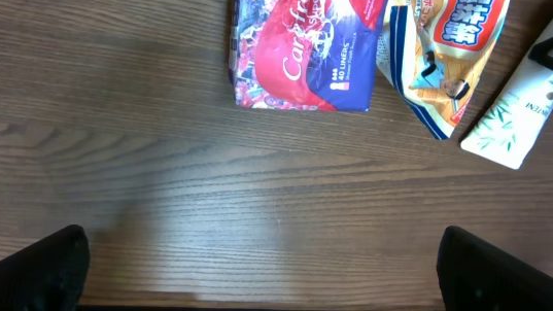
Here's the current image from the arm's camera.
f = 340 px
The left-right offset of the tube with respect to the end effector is 26 centimetres to the right.
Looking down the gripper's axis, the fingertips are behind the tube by 24 centimetres.
